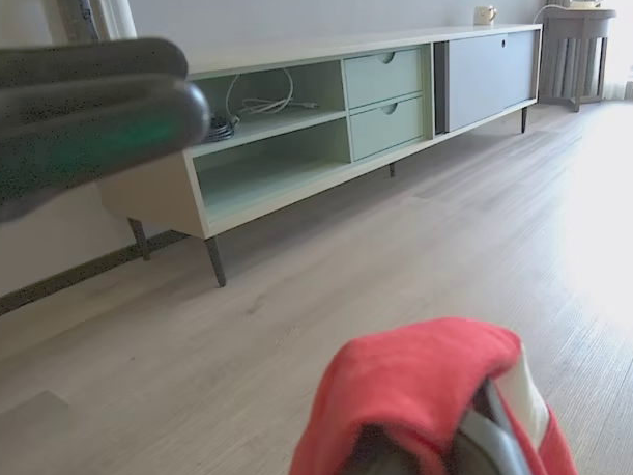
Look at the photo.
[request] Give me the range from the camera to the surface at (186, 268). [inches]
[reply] Roughly 59.8 inches from the viewpoint.
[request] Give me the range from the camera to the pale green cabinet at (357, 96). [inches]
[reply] Roughly 62.2 inches from the viewpoint.
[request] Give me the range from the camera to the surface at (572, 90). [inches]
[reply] Roughly 116.9 inches from the viewpoint.
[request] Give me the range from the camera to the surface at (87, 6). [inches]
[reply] Roughly 53.5 inches from the viewpoint.
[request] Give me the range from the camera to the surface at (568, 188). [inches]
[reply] Roughly 67.9 inches from the viewpoint.
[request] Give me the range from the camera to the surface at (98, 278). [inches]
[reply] Roughly 60.2 inches from the viewpoint.
